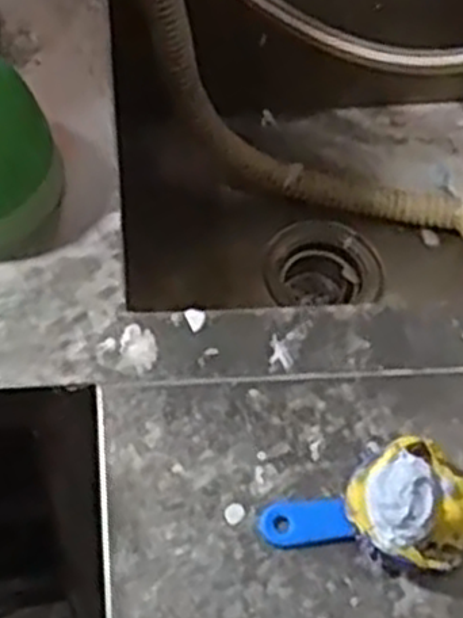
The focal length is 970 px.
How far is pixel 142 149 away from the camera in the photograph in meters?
0.922

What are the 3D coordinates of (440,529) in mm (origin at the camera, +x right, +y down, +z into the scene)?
(102, 109, 508)

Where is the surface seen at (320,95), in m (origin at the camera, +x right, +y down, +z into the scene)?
(0.090, -0.222, 1.018)

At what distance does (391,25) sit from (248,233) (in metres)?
0.235

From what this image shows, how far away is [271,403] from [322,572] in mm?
94

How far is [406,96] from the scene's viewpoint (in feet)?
3.398

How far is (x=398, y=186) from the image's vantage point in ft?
3.268

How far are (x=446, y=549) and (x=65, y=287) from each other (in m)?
0.253

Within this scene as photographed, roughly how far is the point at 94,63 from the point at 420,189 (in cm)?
42.4

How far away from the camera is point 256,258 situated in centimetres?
96.6

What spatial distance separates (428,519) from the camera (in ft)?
1.635

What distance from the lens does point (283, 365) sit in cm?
56.7

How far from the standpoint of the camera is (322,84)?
101.1 centimetres

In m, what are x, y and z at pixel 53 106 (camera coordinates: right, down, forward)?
(-0.123, -0.140, 0.659)

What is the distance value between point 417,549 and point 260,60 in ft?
1.941

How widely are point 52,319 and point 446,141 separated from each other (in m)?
0.581

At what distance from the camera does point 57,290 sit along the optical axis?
577 millimetres

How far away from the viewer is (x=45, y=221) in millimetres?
587
